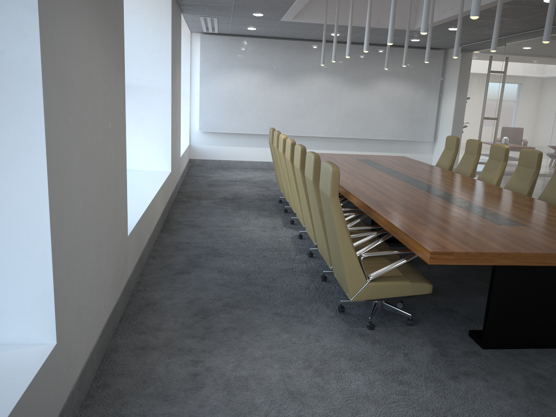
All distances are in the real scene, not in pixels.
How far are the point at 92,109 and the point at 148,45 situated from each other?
5213 mm

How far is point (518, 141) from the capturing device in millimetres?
9996

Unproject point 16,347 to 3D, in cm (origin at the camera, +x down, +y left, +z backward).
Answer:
(71, 134, -246)

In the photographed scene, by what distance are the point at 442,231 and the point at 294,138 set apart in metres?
9.70

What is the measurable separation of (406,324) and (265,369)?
1512 mm

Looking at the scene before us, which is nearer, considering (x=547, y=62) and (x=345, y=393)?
(x=345, y=393)

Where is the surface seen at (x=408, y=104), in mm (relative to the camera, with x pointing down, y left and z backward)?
(-2896, -3621, -13409)

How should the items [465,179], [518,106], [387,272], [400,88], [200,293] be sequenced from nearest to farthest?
[387,272], [200,293], [465,179], [518,106], [400,88]

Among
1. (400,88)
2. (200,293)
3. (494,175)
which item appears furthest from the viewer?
(400,88)

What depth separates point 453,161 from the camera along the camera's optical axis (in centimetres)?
906

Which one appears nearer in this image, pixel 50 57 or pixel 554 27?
pixel 50 57

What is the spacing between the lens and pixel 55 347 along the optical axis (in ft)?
8.23

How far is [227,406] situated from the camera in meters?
3.05

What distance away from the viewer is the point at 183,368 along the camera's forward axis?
345cm

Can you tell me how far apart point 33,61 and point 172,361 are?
225 cm

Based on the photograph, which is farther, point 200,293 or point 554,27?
point 554,27

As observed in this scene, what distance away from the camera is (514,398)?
3293 millimetres

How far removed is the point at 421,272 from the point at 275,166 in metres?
3.93

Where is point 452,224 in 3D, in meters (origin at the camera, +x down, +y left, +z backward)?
(0.14, -1.57, -4.32)

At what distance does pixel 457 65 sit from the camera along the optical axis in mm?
12689

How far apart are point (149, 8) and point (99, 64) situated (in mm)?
5037

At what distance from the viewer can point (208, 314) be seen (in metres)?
4.32

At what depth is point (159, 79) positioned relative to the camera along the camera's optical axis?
26.1 feet
